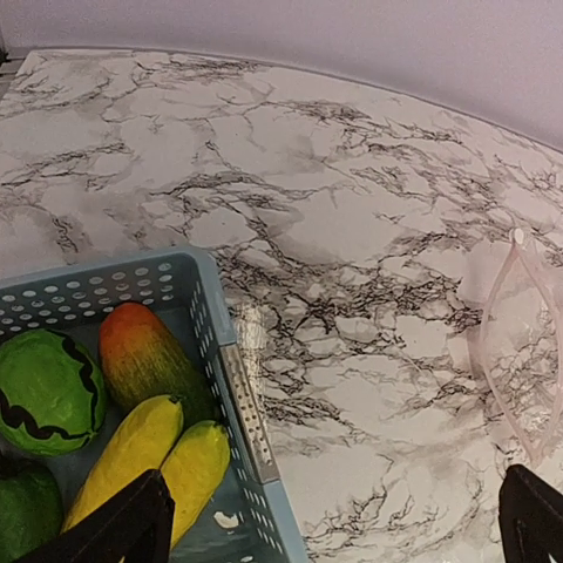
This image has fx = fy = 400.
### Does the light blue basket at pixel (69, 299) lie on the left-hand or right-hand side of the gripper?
left

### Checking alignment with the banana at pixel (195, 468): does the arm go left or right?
left

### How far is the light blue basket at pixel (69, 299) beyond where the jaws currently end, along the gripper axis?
about 13.1 cm

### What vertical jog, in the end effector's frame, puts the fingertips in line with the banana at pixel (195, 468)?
down: 7.0 cm

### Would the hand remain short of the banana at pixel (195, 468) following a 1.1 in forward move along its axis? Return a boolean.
true

